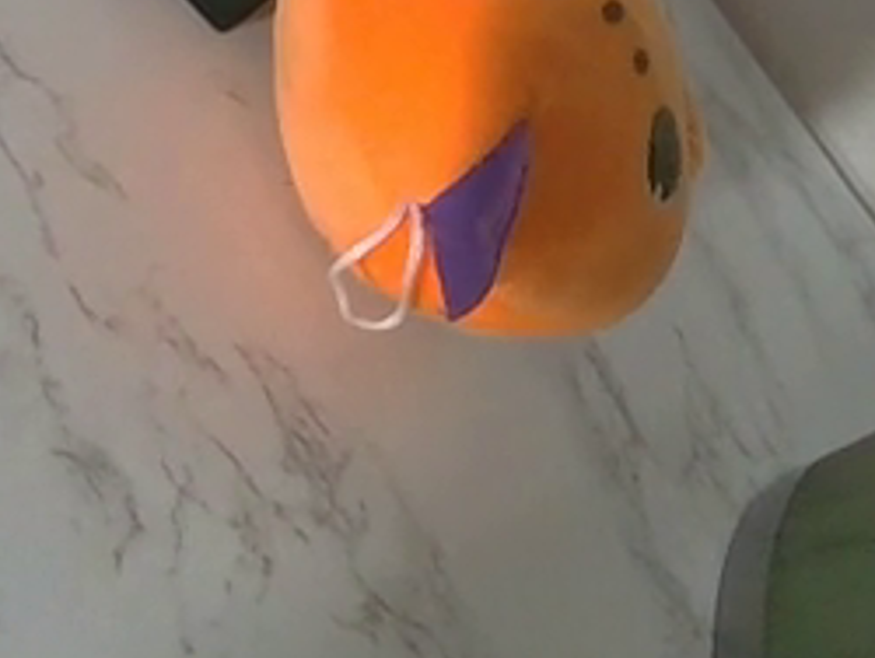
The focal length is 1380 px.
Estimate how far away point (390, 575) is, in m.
0.305
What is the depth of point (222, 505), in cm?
28.0
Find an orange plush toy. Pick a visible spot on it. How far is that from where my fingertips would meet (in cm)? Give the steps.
Where the fingertips would meet: at (411, 568), depth ≈ 9.5 cm
Orange plush toy: at (491, 131), depth ≈ 27.5 cm
Ahead = object depth - fingertip depth = 27.5 - 9.5 = 18.0 cm
Right of the fingertips ≈ 1.8 cm
Down from the fingertips ≈ -3.2 cm
Straight-line distance = √(ahead² + right² + down²) = √(18.0² + 1.8² + (-3.2)²) = 18.4 cm
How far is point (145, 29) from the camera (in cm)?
32.4
